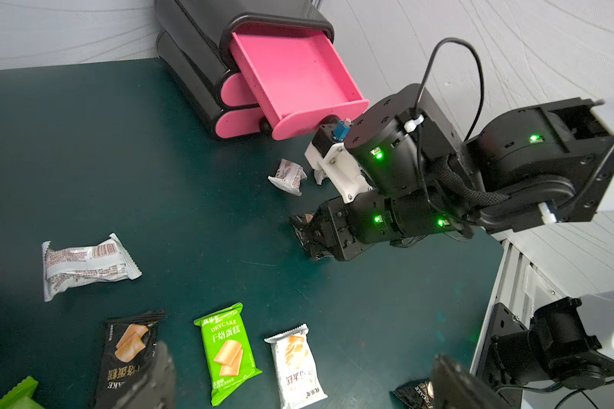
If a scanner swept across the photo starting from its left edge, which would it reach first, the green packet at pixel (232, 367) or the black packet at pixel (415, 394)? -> the green packet
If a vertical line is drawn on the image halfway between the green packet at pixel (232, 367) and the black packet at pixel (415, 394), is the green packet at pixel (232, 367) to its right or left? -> left
